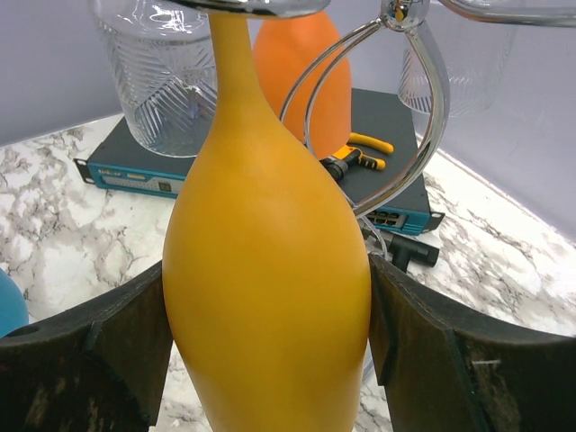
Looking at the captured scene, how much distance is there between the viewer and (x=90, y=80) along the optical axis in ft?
1.907

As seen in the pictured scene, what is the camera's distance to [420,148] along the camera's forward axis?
0.667 ft

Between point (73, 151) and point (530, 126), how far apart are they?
2.183ft

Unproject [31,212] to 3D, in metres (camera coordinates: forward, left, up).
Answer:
(0.443, 0.330, 0.007)

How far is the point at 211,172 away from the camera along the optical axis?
0.294 feet

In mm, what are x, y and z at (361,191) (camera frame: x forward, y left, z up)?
(454, -91, 35)

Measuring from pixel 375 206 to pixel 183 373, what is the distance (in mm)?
243

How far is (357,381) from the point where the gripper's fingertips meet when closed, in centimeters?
5.5

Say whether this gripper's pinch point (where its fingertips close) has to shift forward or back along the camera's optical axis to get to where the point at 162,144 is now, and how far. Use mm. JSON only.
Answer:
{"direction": "forward", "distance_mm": 36}

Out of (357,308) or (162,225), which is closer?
(357,308)

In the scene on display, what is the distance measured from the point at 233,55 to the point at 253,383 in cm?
8.4

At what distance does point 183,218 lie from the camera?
0.095 metres

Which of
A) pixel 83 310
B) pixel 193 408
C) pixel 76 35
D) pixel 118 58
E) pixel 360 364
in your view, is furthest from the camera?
pixel 76 35

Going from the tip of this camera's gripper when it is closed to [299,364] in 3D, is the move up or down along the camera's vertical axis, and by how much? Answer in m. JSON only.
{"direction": "down", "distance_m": 0.020}

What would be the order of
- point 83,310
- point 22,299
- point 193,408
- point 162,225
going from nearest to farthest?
1. point 83,310
2. point 22,299
3. point 193,408
4. point 162,225

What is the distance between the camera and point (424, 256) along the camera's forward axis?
42.5 centimetres

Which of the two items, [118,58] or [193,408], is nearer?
[118,58]

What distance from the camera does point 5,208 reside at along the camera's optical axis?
444mm

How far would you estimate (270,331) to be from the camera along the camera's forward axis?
0.091 meters

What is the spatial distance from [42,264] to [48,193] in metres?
0.119

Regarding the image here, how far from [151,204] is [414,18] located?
40.5 cm

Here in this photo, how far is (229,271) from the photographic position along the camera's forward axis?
3.47 inches

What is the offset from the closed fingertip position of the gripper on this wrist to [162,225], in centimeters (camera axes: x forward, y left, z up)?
(29.7, 15.7, 1.1)

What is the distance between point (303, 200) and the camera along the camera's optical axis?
91mm

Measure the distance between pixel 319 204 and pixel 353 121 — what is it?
491mm

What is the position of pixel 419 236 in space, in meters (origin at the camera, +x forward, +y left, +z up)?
(0.470, -0.172, -0.023)

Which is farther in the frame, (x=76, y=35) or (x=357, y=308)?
(x=76, y=35)
